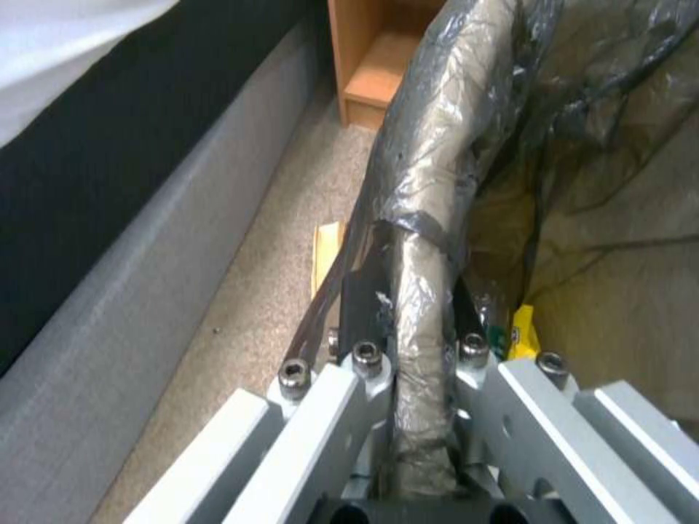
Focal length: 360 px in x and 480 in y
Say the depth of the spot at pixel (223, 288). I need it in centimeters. 61.9 centimeters
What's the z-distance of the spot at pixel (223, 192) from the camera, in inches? 22.3 inches
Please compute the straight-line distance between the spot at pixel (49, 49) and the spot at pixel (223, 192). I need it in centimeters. 27.5 centimeters
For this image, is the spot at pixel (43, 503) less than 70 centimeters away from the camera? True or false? true
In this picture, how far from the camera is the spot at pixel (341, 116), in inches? 30.3 inches
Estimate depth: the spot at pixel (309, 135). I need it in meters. 0.783 meters
